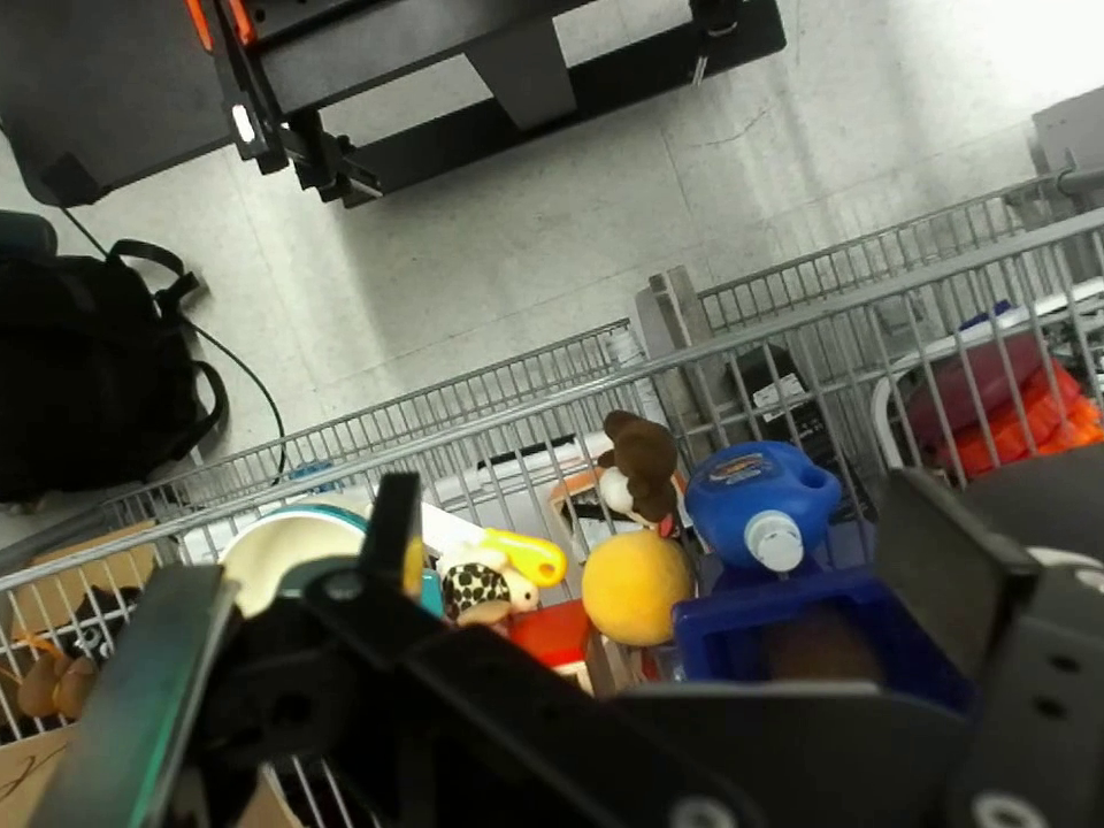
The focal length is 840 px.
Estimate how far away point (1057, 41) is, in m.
1.07
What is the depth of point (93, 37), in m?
0.48
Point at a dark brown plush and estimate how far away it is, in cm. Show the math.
Position in the image: (645, 458)
Opposite edges: (607, 415), (677, 503)
Apparent size = √((677 - 607)² + (503 - 415)²) = 112 px
True size ≈ 6.5 cm
Distance from the camera = focal length × true size / apparent size = 840 × 6.5 / 112 = 48.8 cm
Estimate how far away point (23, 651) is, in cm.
61.4
